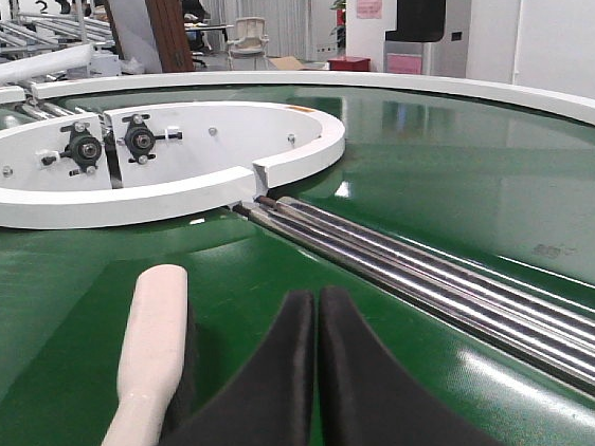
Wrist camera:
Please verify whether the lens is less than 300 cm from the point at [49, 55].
yep
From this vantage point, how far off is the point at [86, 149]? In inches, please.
40.7
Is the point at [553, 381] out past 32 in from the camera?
nope
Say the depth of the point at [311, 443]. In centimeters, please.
32.1
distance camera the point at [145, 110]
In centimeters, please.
112.5
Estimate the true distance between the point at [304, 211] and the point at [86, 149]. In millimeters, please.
578
